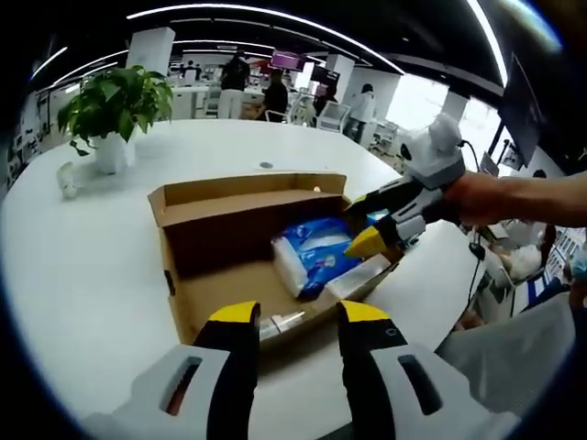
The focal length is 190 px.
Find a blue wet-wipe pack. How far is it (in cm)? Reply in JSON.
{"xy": [310, 247], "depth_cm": 26.7}
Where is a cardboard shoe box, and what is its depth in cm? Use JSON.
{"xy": [218, 224], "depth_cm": 22.6}
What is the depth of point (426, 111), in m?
3.71
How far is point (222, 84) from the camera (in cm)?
205.0
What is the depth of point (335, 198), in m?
0.33
